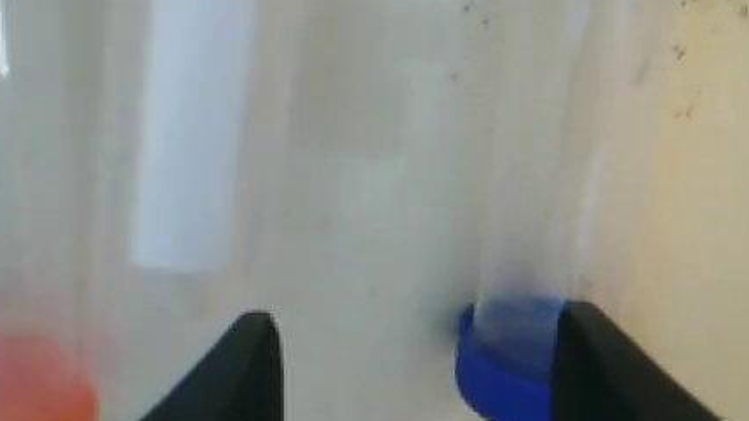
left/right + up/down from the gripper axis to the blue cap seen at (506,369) right by 1.7 centimeters and down by 2.2 centimeters
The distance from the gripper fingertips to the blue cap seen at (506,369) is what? about 4.2 centimeters
